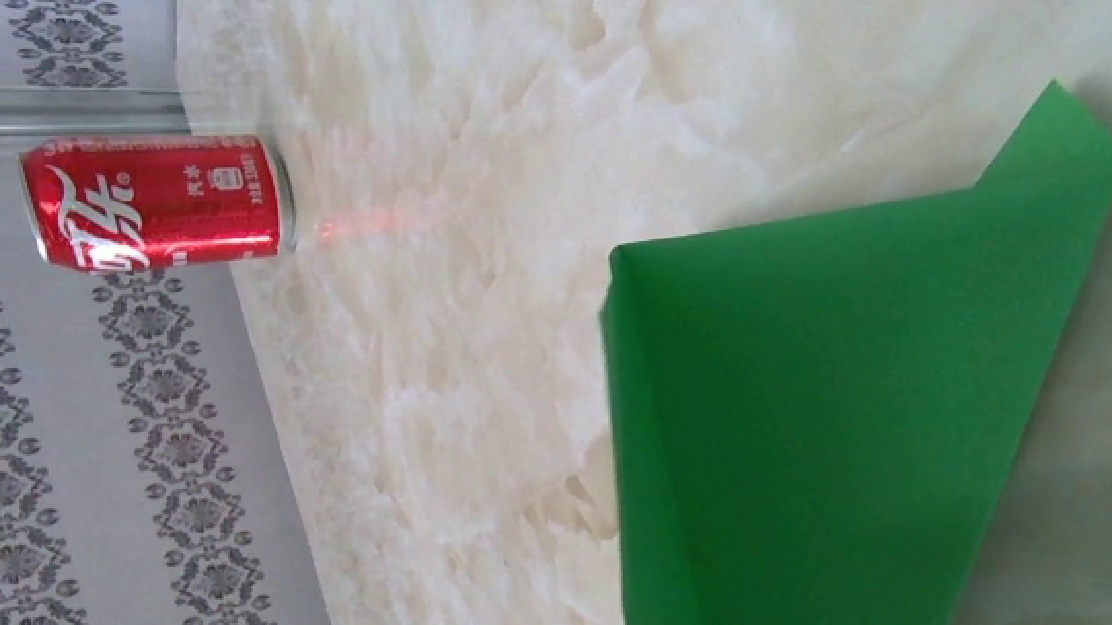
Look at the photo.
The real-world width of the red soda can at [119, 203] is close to 65 mm.
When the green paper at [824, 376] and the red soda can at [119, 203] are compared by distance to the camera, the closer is the green paper.
